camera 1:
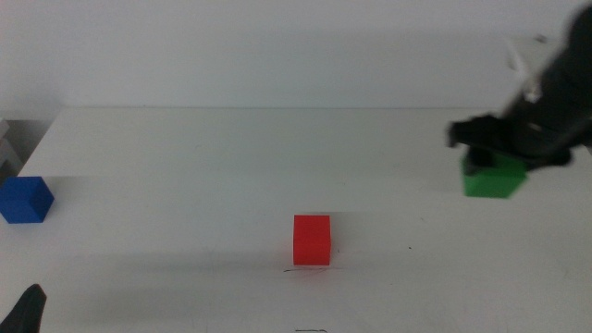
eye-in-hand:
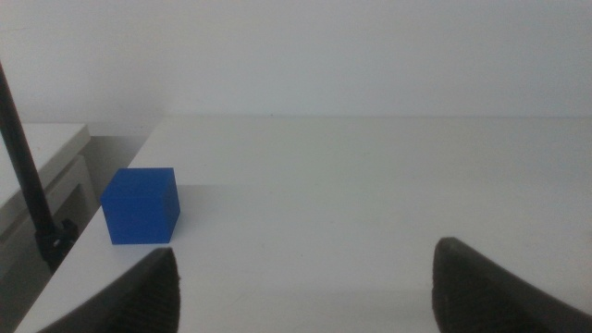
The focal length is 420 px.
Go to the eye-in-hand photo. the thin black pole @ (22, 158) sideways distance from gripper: left 0.285 meters
